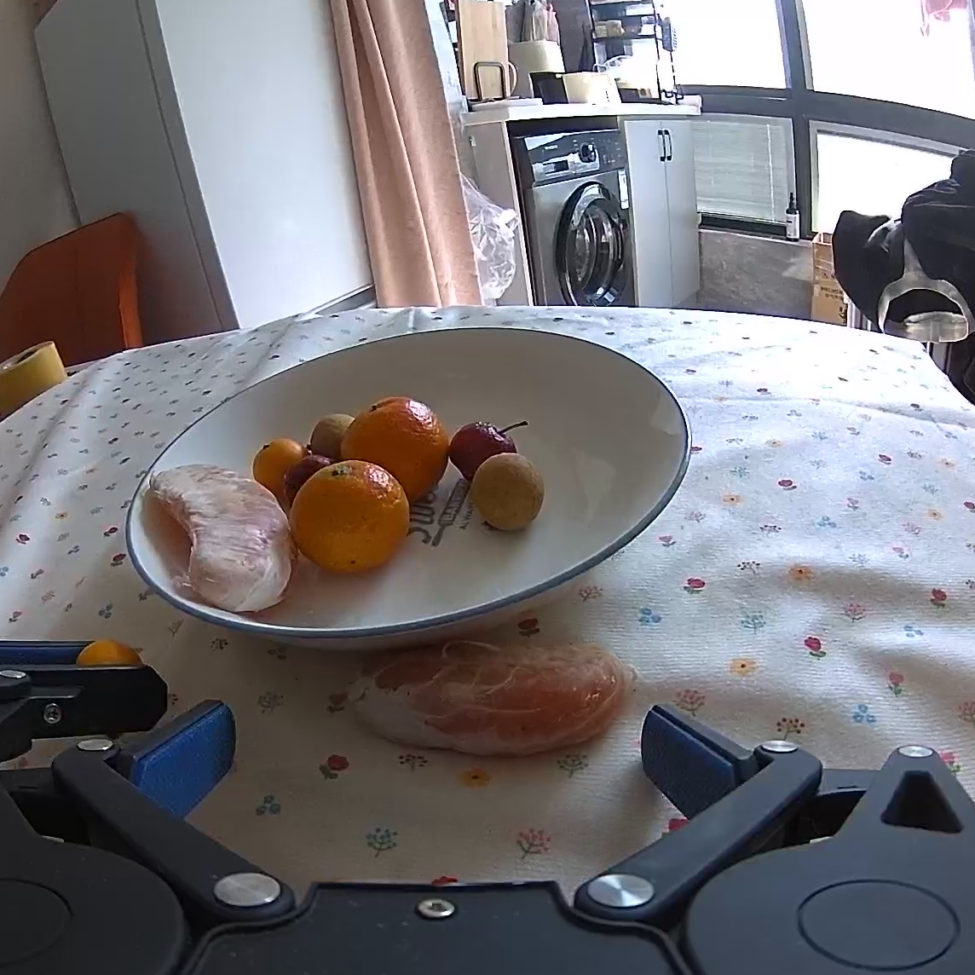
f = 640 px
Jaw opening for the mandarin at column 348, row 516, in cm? approximately 4.0 cm
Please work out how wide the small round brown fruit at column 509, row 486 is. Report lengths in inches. approximately 1.0 in
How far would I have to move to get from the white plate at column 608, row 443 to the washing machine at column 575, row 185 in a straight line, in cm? approximately 167.1 cm
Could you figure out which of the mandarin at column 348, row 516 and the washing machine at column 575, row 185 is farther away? the washing machine
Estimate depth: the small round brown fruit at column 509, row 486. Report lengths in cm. approximately 21.5 cm
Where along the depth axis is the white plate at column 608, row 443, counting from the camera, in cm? approximately 23.3 cm
